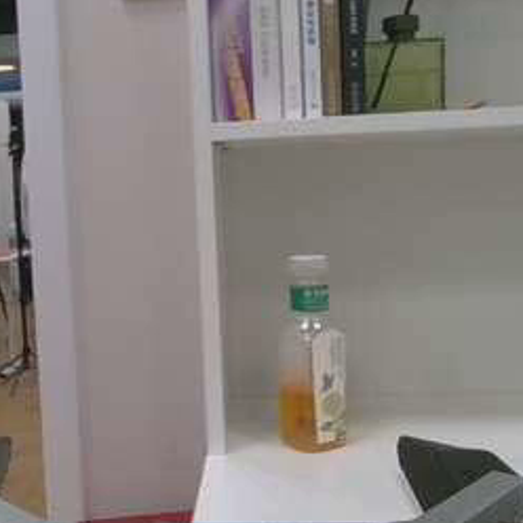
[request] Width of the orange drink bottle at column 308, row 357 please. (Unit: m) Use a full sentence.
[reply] Measured across, the orange drink bottle at column 308, row 357 comes to 0.07 meters.
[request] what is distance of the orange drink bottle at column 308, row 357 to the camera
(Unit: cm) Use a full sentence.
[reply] Looking through the camera, the orange drink bottle at column 308, row 357 is about 86 centimeters away.
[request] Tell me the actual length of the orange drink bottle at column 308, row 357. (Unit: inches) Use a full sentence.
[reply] Physically, the orange drink bottle at column 308, row 357 is about 8 inches in length.
